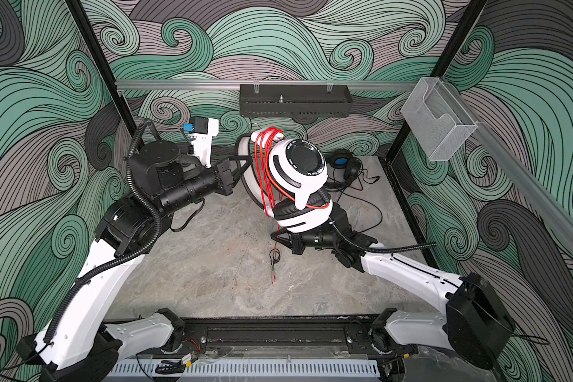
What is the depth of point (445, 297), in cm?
43.6
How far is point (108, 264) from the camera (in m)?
0.359
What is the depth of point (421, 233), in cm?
104.8
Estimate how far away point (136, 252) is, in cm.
35.7
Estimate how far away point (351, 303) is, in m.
0.823
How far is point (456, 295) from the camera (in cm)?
42.7
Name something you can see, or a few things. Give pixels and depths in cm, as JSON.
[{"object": "black headphone cable", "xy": [377, 177], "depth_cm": 117.3}, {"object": "black base rail", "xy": [356, 334], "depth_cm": 74.8}, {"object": "black perforated metal tray", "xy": [320, 101], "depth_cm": 99.2}]
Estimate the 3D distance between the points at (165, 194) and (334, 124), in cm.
93.1
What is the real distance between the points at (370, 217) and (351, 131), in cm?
40.6
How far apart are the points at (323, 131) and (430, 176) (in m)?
0.466
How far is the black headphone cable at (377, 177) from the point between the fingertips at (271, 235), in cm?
67.7
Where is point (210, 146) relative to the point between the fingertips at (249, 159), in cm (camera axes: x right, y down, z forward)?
-6.9, -1.8, -7.6
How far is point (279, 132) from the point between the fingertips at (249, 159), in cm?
11.9
